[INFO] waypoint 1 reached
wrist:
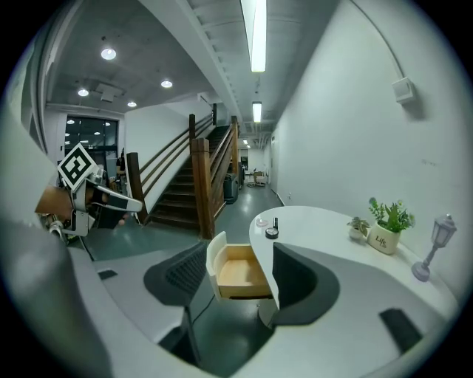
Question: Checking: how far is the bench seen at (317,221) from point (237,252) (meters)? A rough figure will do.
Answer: ~0.4 meters

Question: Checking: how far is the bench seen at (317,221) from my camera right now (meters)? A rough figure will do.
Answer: ~0.5 meters

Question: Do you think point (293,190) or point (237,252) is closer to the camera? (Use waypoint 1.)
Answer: point (237,252)

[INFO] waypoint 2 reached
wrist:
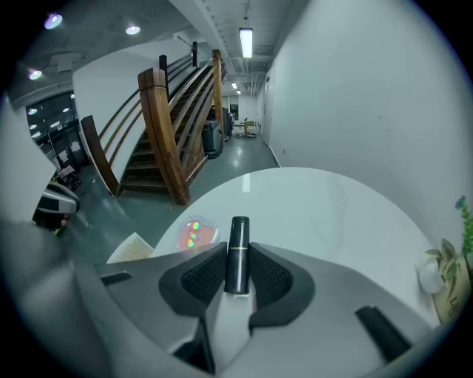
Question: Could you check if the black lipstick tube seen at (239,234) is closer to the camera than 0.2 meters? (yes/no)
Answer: yes

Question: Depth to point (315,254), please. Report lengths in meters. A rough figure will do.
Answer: ~0.1 meters

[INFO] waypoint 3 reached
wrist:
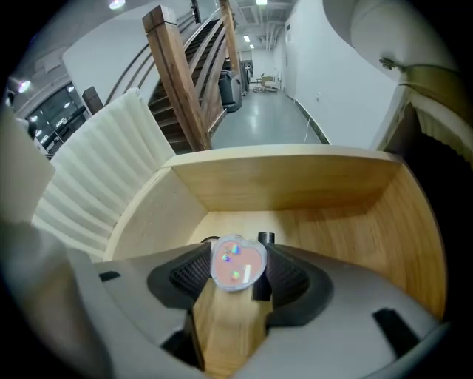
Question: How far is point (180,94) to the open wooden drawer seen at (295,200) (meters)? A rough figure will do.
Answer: ~0.9 meters

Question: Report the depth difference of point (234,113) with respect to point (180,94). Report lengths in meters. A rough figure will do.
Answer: ~1.2 meters

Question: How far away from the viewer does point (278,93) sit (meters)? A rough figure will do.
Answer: ~2.6 meters

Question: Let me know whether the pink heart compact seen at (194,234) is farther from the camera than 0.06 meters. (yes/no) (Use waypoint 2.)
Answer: yes

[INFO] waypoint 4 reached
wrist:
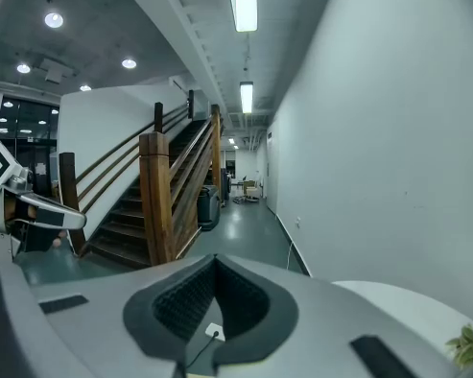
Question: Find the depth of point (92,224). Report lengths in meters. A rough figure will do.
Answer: ~1.4 meters

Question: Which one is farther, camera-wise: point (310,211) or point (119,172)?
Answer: point (119,172)

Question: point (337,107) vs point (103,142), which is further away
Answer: point (103,142)

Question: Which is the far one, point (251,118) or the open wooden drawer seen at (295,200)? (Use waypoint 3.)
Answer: point (251,118)

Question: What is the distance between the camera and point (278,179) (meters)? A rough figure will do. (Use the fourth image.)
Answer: ~2.9 meters

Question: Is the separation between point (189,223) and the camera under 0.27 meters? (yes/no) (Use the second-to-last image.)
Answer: yes

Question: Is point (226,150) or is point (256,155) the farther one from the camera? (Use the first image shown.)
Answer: point (256,155)

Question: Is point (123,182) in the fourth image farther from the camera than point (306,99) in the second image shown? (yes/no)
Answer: yes

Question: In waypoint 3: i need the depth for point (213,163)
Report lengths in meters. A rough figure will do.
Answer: ~0.1 meters

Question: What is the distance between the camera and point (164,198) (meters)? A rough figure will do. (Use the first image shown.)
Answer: ~2.2 meters

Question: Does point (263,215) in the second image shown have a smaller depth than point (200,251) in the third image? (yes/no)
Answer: no

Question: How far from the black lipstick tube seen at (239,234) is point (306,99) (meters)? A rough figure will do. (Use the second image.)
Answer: ~1.3 meters

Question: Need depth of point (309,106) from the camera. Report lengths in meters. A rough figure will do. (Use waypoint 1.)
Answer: ~1.0 meters

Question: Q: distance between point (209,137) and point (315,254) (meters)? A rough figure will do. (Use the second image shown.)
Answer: ~2.3 meters

